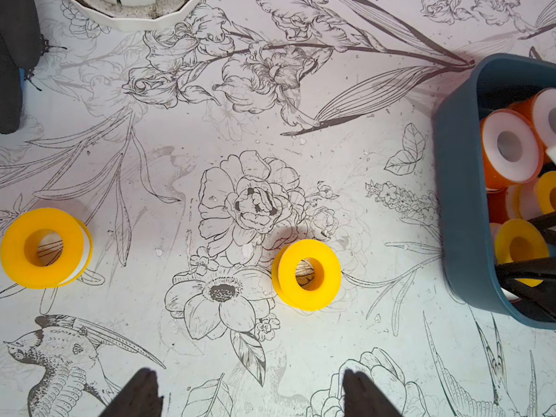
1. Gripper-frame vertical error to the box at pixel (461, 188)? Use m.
down: 0.032 m
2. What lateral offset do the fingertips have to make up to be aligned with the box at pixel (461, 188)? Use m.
right: 0.201 m
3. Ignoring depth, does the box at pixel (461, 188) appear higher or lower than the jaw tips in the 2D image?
higher
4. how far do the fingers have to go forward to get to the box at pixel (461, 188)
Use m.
0.218 m
